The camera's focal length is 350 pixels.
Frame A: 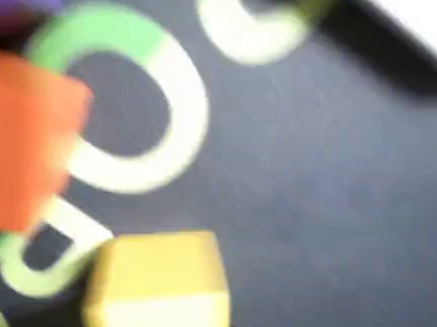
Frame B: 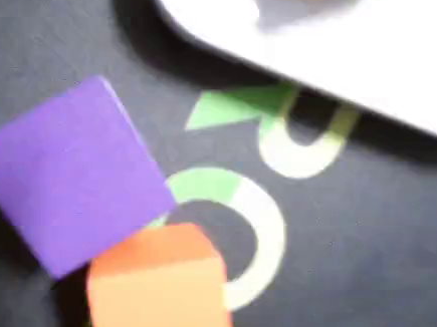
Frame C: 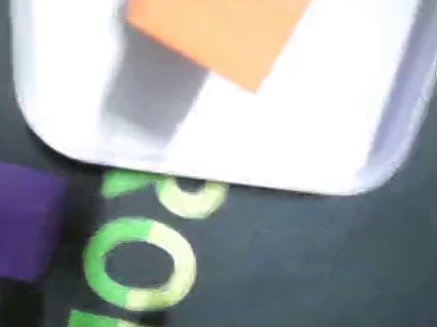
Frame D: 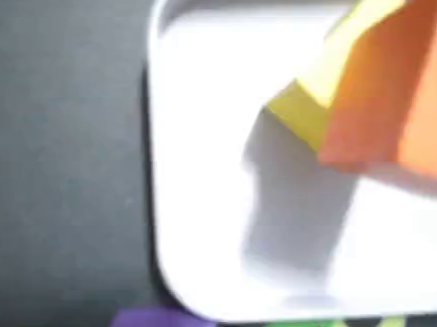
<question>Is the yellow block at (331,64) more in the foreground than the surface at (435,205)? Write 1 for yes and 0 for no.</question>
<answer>1</answer>
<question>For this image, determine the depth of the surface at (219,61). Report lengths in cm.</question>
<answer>approximately 10.8cm</answer>
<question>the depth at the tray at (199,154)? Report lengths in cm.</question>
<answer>approximately 10.7cm</answer>
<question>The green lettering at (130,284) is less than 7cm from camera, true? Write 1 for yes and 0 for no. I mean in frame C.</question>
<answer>0</answer>
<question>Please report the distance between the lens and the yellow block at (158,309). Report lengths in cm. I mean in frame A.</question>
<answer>approximately 7.2cm</answer>
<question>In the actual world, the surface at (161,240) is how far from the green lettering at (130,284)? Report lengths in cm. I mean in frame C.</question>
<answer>approximately 2.4cm</answer>
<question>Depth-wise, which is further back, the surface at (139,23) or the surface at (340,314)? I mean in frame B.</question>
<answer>the surface at (340,314)</answer>
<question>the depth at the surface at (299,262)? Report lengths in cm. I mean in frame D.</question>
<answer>approximately 11.0cm</answer>
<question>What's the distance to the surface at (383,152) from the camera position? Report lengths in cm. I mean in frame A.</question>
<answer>approximately 9.6cm</answer>
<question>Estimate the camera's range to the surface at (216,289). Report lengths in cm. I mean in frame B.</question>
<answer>approximately 7.4cm</answer>
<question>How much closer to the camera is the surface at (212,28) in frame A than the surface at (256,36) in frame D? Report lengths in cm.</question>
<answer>2.6cm</answer>
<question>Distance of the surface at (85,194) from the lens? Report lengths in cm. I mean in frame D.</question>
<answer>approximately 10.3cm</answer>
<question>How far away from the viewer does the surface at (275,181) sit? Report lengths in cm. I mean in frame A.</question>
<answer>approximately 9.5cm</answer>
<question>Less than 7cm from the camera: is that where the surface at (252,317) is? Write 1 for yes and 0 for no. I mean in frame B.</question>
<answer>0</answer>
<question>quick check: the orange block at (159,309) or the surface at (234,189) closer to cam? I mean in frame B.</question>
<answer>the orange block at (159,309)</answer>
